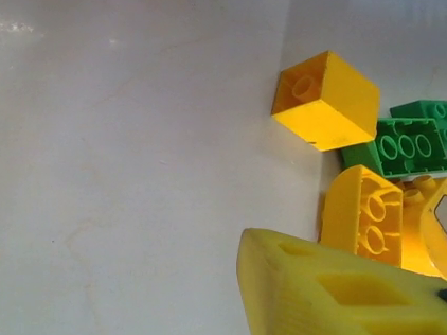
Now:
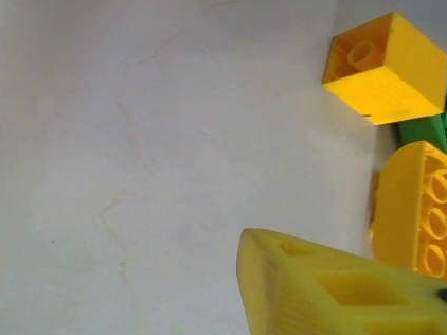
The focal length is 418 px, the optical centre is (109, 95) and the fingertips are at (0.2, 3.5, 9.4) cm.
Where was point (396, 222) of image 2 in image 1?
[339, 240]
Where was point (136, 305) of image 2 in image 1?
[100, 326]
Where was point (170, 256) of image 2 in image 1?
[132, 278]
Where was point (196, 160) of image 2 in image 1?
[155, 188]
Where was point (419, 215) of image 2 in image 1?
[358, 233]
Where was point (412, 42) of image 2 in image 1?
[346, 78]
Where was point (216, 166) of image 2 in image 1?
[174, 193]
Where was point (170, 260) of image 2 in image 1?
[132, 282]
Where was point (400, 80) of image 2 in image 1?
[336, 111]
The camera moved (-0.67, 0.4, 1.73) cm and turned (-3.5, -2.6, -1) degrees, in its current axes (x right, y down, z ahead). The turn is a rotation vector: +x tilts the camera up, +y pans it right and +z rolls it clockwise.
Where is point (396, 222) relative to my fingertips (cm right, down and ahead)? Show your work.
Same point in image 1: (339, 240)
Lens distortion: small
With the camera's turn undone = (339, 240) rotated by (3.5, 2.6, 1) degrees = (357, 219)
Shift in x = 357 - 396 = -39 px
Pixels from centre = 357 - 109 = 248 px
Depth = (focal length * move right - pixels from centre * move ahead) / shift = (418 * (-0.67) - 248 * 1.73) / (-39) = (-280.06 - 429.04) / (-39) = -709.1 / (-39) = 18.2 cm
Right of the camera ≈ 12.7 cm
Down from the camera ≈ 5.6 cm
From the fingertips = (right, down, depth) - fingertips = (12.7, 5.6, 18.2) - (0.2, 3.5, 9.4) = (12.5, 2.1, 8.8) cm
Between the fingers? no
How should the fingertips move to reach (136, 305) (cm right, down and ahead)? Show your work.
Same point in image 1: (100, 326)
Lens distortion: small
With the camera's turn undone = (100, 326) rotated by (3.5, 2.6, 1) degrees = (115, 294)
Shift in x = 115 - 136 = -21 px
Pixels from centre = 115 - 109 = 6 px
Depth = (focal length * move right - pixels from centre * move ahead) / shift = (418 * (-0.67) - 6 * 1.73) / (-21) = (-280.06 - 10.38) / (-21) = -290.44 / (-21) = 13.8 cm
Right of the camera = (x - centre x) * depth / focal length = (136 - 109) * 13.8 / 418 = 0.9 cm
Down from the camera = (y - centre y) * depth / focal length = (305 - 95) * 13.8 / 418 = 6.9 cm
From the fingertips = (right, down, depth) - fingertips = (0.9, 6.9, 13.8) - (0.2, 3.5, 9.4) = (0.7, 3.4, 4.4) cm
Between the fingers? no
